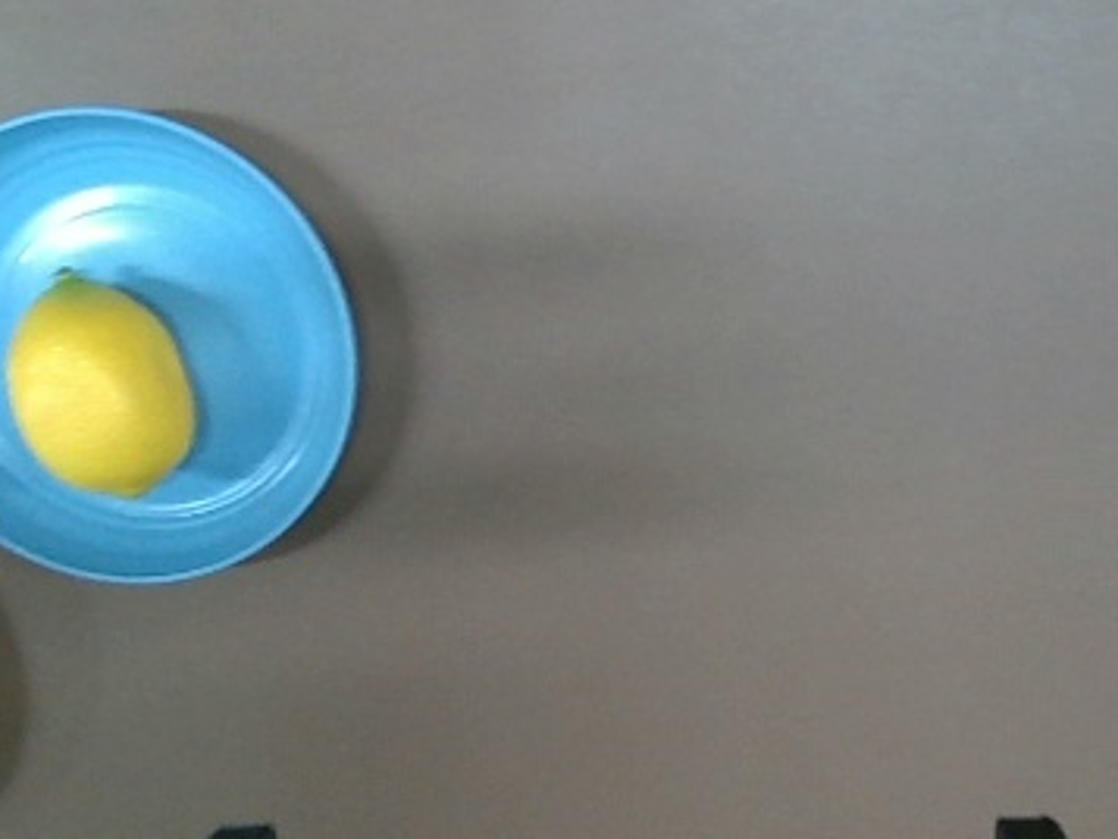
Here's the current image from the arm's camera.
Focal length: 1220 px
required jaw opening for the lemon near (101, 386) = 8 centimetres
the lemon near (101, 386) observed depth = 46 centimetres
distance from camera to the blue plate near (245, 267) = 50 centimetres
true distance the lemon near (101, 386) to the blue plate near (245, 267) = 8 centimetres
